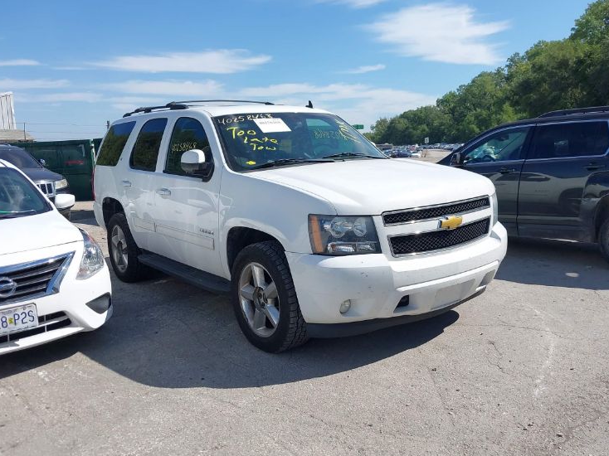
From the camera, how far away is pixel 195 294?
19.4ft

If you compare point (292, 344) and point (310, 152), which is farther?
point (310, 152)

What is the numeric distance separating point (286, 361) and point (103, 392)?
1276 millimetres

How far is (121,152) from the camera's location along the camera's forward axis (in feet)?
20.8

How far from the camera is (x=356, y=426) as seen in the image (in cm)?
317

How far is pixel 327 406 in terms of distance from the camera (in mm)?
3413

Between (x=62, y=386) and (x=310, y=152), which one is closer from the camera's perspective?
(x=62, y=386)

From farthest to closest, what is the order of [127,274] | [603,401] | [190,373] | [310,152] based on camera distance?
1. [127,274]
2. [310,152]
3. [190,373]
4. [603,401]

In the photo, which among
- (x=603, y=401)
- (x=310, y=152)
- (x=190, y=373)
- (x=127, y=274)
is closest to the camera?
(x=603, y=401)

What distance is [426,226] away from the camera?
383 cm

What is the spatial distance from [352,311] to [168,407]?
1330 millimetres

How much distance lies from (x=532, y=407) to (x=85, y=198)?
564 inches

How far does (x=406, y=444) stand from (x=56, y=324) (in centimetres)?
273

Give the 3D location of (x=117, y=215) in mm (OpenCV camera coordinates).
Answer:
(-2180, -151, 6405)

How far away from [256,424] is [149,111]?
4220 millimetres

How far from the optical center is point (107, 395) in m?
3.69

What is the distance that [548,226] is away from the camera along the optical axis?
22.3ft

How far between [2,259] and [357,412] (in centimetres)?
273

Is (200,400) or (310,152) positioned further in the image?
(310,152)

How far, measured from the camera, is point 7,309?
151 inches

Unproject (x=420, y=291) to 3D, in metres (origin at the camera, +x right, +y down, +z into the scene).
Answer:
(0.79, 0.43, 3.71)

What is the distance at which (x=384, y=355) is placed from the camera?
4.13 metres

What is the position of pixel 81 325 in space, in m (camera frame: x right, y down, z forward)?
(-1.72, 0.75, 4.25)
